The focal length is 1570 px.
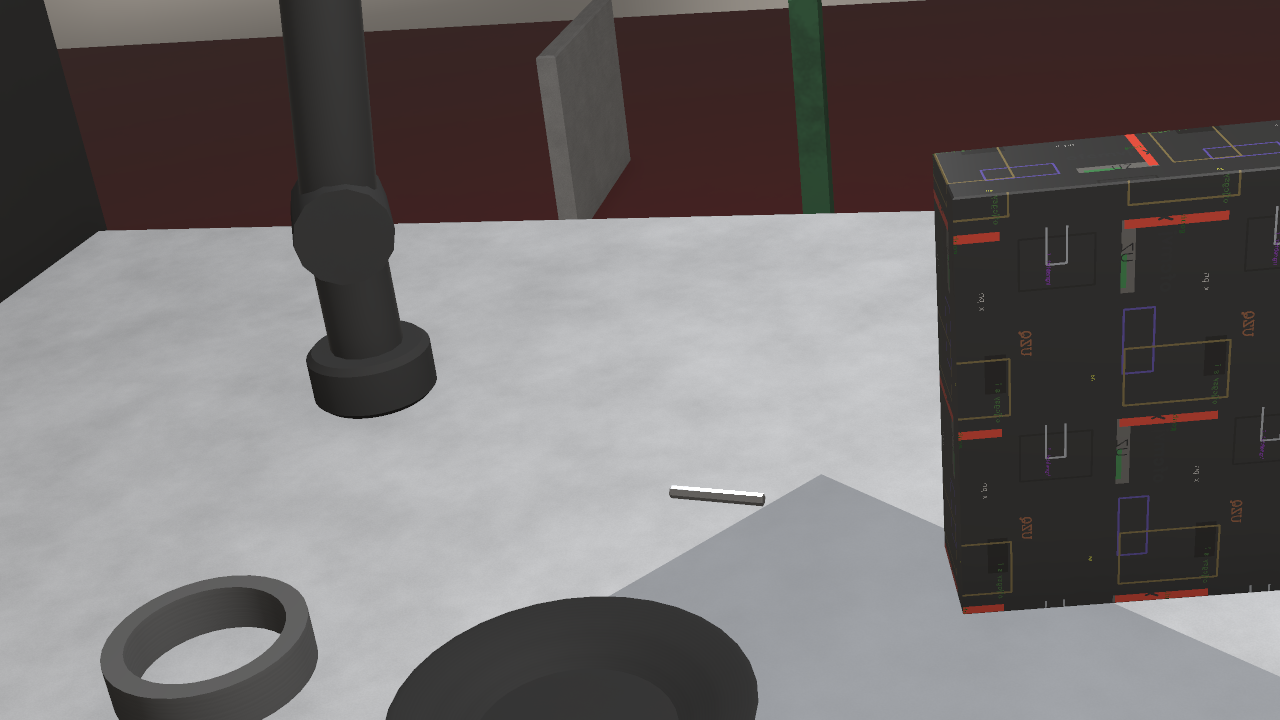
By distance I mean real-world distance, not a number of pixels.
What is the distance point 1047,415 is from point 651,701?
0.693 feet

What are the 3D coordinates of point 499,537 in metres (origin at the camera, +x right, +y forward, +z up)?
(-0.074, 0.833, -0.094)

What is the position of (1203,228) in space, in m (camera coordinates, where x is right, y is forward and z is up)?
(0.228, 0.637, 0.053)

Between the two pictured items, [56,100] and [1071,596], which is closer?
[1071,596]

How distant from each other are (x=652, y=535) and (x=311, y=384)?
0.284 meters

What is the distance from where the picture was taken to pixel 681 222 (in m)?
1.218

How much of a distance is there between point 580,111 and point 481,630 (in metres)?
2.739

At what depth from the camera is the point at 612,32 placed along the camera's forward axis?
3.637 m

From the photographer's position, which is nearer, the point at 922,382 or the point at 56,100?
the point at 922,382

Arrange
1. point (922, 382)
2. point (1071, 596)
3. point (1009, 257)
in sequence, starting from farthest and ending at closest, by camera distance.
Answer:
point (922, 382)
point (1071, 596)
point (1009, 257)

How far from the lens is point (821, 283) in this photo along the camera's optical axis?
1084 millimetres

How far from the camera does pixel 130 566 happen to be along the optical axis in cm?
84.8

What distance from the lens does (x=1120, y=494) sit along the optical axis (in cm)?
69.2

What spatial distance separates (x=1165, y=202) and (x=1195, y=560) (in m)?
0.175

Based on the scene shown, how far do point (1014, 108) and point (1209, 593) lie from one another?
3.271 metres

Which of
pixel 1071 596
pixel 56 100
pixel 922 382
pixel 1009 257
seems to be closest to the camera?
pixel 1009 257

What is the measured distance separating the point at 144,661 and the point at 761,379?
15.67 inches

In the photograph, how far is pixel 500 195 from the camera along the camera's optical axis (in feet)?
12.080

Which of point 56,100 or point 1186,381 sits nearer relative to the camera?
point 1186,381

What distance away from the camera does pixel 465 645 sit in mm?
715

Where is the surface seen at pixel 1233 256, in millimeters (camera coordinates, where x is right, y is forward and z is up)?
(242, 642, 42)

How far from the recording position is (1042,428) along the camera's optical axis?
679mm

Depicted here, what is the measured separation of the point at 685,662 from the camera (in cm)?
69.6
